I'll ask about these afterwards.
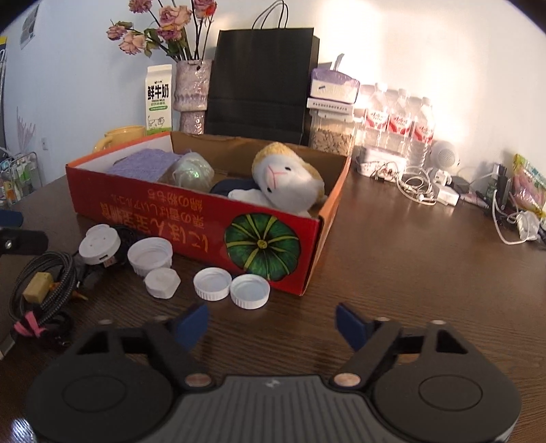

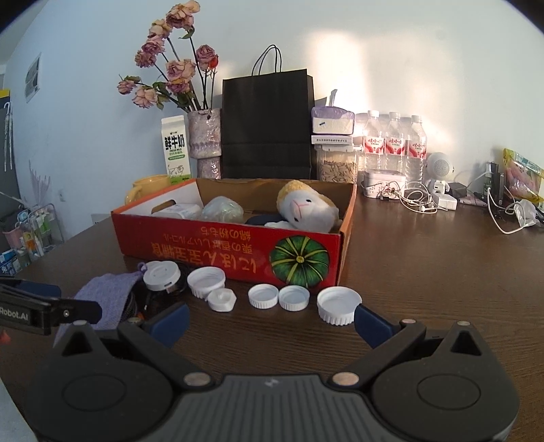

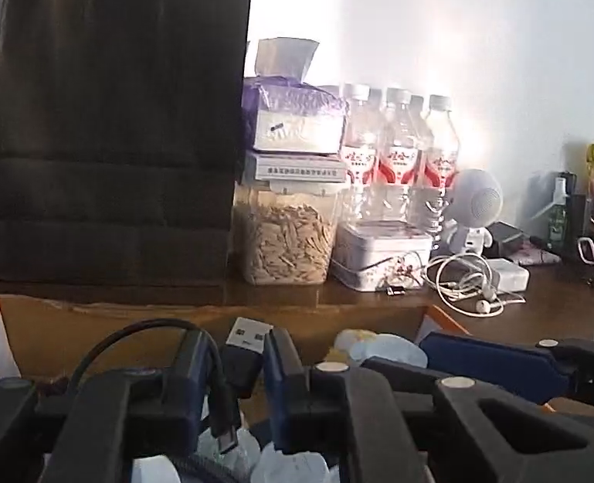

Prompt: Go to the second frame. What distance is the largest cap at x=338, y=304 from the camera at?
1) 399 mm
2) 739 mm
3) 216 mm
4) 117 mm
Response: 3

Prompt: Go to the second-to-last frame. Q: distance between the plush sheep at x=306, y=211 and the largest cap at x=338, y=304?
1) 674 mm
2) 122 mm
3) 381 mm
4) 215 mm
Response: 2

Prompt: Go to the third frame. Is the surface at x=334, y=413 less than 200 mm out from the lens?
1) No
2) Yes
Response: 2

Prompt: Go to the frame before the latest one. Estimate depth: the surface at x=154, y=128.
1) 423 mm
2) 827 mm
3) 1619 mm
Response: 2

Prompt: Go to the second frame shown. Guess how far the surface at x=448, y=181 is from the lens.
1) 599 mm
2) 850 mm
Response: 1

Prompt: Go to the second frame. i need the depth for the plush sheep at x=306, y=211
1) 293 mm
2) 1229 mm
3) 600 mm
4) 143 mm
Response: 1

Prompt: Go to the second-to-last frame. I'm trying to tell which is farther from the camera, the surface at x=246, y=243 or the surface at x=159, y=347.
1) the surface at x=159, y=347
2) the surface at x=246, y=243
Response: 2

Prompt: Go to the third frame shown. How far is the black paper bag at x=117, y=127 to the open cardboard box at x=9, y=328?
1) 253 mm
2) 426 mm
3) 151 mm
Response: 1

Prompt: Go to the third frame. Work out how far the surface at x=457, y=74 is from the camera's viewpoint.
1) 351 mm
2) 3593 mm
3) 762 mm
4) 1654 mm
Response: 3

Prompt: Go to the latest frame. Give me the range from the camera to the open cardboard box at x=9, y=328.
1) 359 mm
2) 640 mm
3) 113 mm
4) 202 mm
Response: 1

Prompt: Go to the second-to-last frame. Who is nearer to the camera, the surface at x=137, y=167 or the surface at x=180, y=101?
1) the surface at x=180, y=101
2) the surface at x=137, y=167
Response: 1

